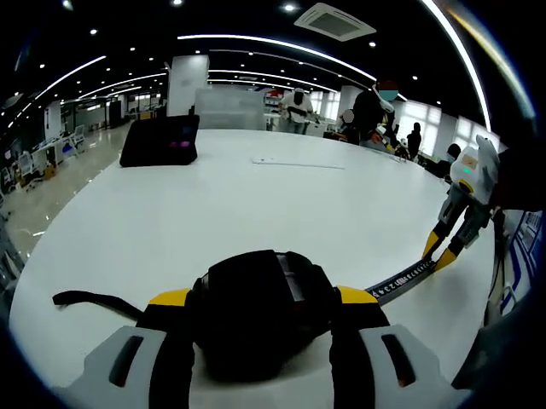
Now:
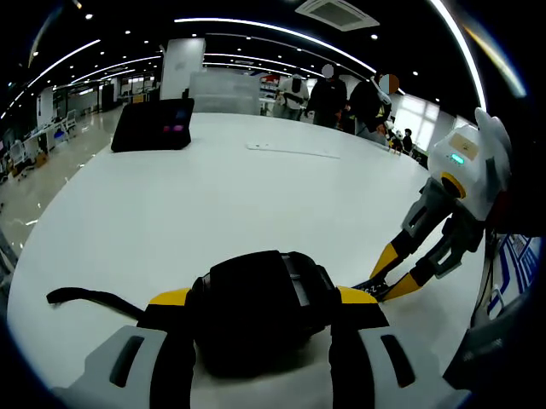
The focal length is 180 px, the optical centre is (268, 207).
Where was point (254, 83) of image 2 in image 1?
[259, 98]
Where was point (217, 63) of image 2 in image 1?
[222, 79]
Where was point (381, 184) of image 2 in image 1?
[387, 192]
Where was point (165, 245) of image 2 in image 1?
[171, 255]
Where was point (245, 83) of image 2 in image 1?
[250, 98]
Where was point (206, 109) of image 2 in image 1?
[212, 126]
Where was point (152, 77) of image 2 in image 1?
[158, 95]
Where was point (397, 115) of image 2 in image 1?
[401, 122]
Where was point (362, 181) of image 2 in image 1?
[367, 190]
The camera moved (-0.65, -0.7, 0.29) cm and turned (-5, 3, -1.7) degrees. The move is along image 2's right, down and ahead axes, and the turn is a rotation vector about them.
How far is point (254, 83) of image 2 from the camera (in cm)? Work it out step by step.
Same point in image 1: (259, 98)
Lens distortion: too large to triangulate
Depth by eye ~ 97.8 cm
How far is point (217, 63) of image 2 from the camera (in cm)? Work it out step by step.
Same point in image 1: (222, 79)
Lens distortion: too large to triangulate
Depth by eye ~ 452.7 cm
